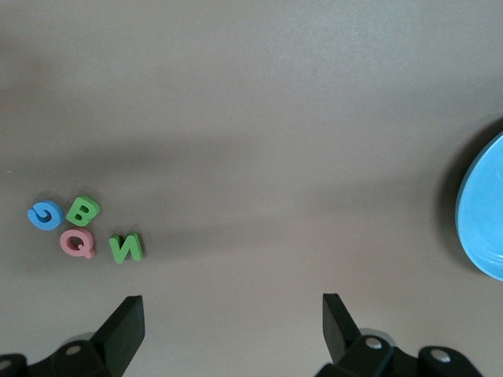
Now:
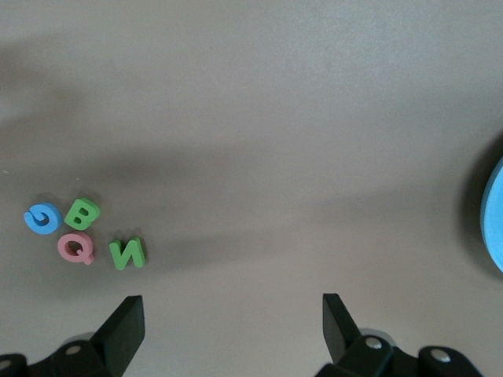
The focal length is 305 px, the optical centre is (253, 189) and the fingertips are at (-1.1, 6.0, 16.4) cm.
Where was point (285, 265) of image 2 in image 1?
[278, 255]
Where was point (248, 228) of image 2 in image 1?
[243, 219]
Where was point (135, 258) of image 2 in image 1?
[133, 252]
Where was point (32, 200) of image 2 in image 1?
[35, 198]
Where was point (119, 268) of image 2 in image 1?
[118, 261]
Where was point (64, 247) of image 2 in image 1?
[66, 242]
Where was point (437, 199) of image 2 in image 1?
[417, 194]
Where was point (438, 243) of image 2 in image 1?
[418, 236]
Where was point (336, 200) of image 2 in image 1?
[326, 192]
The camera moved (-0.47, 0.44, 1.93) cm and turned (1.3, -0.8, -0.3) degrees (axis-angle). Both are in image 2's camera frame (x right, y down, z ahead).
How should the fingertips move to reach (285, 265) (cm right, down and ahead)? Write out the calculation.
Same point in image 1: (278, 255)
Lens distortion: small
With the camera's turn undone = (278, 255) rotated by (-1.3, 0.8, 0.3) degrees = (282, 263)
Parallax in x = 282 - 285 = -3 px, too small to triangulate
Depth ~ 32.6 cm
Right of the camera = (x - centre x) * depth / focal length = (285 - 253) * 32.6 / 305 = 3.4 cm
Down from the camera = (y - centre y) * depth / focal length = (265 - 189) * 32.6 / 305 = 8.1 cm
From the fingertips = (right, down, depth) - fingertips = (3.4, 8.1, 32.6) - (-1.1, 6.0, 16.4) = (4.5, 2.1, 16.2) cm
Between the fingers? no
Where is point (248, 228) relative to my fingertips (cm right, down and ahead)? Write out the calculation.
Same point in image 1: (243, 219)
Lens distortion: small
With the camera's turn undone = (243, 219) rotated by (-1.3, 0.8, 0.3) degrees = (247, 226)
Parallax in y = 226 - 228 = -2 px, too small to triangulate
Depth ~ 31.3 cm
Right of the camera = (x - centre x) * depth / focal length = (248 - 253) * 31.3 / 305 = -0.5 cm
Down from the camera = (y - centre y) * depth / focal length = (228 - 189) * 31.3 / 305 = 4.0 cm
From the fingertips = (right, down, depth) - fingertips = (-0.5, 4.0, 31.3) - (-1.1, 6.0, 16.4) = (0.6, -2.0, 14.9) cm
Between the fingers? no
